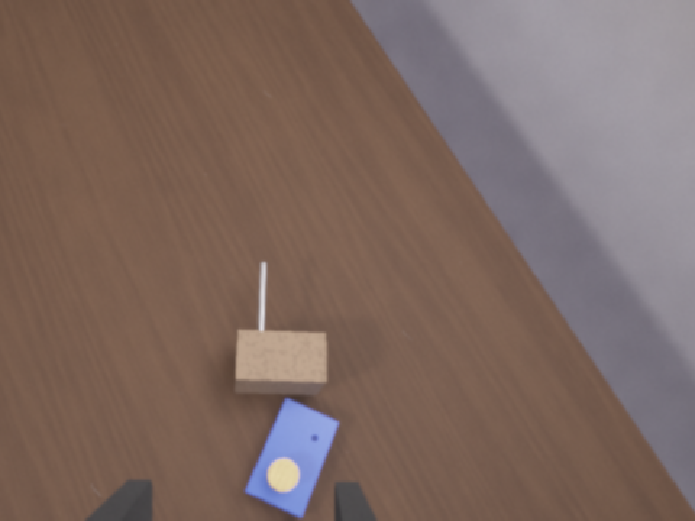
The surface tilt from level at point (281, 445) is 0 degrees.
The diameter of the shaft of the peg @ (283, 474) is 0.9 in.
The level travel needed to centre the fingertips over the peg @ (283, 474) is 1.8 in.
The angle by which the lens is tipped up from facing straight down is 26 degrees.
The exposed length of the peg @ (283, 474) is 0.6 in.
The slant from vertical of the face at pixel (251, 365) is 90 degrees.
